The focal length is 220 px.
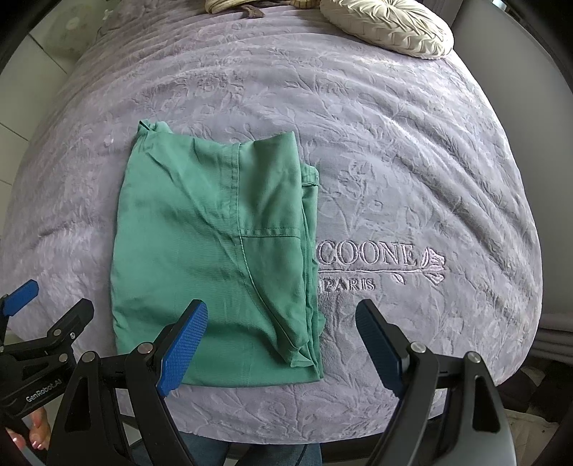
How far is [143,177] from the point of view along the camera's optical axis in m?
0.230

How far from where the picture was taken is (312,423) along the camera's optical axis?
189mm

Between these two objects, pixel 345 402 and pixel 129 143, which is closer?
pixel 345 402

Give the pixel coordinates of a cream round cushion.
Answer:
(387, 28)

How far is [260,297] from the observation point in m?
0.211

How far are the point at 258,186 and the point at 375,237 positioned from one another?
0.497ft

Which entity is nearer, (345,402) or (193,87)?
(345,402)

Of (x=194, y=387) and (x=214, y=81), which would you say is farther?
(x=214, y=81)

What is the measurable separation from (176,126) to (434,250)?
0.435 meters

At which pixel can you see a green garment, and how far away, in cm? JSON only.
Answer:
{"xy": [218, 258], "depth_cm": 22.0}

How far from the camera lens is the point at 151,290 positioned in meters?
0.210

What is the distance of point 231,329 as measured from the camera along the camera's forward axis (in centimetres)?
20.7

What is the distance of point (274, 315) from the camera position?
0.208 m

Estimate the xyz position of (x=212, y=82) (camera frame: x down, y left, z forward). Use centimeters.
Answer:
(-28.3, 12.3, 29.9)

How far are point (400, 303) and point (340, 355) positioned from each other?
9.3 cm

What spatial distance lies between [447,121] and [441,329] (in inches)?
13.41

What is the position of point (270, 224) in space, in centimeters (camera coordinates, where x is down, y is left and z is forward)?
(-1.7, 1.2, 21.7)

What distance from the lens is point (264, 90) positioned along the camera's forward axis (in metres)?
0.293

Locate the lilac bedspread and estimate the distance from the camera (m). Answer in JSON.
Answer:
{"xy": [412, 150], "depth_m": 0.267}

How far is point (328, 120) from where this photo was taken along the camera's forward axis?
0.907 ft
